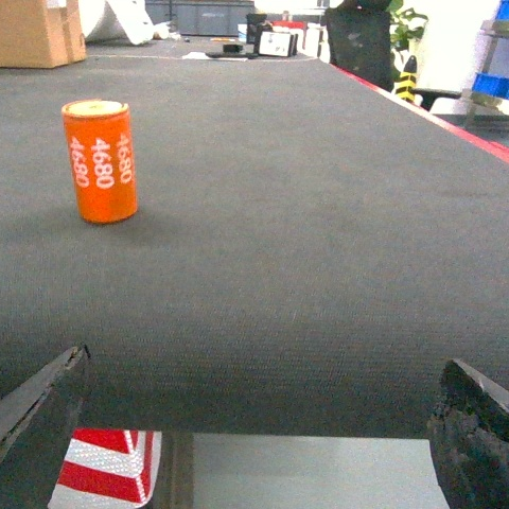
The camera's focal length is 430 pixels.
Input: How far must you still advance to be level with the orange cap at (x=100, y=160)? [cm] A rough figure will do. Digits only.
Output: 22
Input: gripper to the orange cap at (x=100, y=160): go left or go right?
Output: left
